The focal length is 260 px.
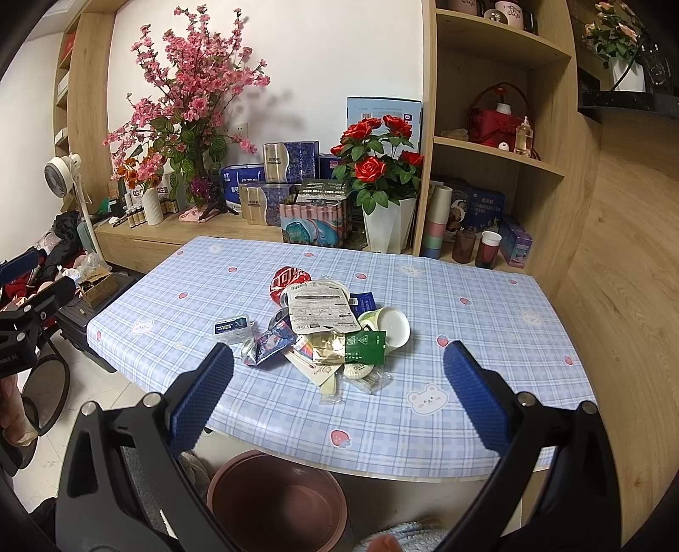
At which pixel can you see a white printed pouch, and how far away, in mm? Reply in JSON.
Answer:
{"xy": [319, 309], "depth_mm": 449}

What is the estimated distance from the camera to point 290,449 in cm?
30.7

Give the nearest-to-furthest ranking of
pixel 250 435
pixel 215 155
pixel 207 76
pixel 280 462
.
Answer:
pixel 250 435
pixel 280 462
pixel 207 76
pixel 215 155

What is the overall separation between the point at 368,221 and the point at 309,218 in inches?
7.11

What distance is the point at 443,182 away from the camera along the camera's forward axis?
32.04 inches

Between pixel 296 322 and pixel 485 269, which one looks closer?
pixel 296 322

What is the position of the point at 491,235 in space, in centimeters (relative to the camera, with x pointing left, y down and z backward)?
(-47.2, -11.7, -71.4)

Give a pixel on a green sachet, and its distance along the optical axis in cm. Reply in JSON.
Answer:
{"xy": [365, 347], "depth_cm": 39.3}

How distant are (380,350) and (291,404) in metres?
0.164

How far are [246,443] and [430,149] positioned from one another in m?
0.736

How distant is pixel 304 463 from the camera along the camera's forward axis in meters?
0.300

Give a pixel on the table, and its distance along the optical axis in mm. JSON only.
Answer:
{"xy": [488, 297], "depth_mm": 592}

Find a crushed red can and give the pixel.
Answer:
(287, 281)

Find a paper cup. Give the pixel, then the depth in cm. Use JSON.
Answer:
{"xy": [387, 326], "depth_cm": 42.5}

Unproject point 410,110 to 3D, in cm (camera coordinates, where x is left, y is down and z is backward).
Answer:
(-25.0, -57.4, -77.2)

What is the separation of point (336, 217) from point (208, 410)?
72.2cm

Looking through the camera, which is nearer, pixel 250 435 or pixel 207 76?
pixel 250 435

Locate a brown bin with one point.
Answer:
(276, 501)

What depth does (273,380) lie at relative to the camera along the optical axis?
40.0 cm

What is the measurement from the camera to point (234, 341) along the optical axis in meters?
0.466

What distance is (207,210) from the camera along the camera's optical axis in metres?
1.109

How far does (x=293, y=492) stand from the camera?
0.493 meters

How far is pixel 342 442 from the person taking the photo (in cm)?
31.2
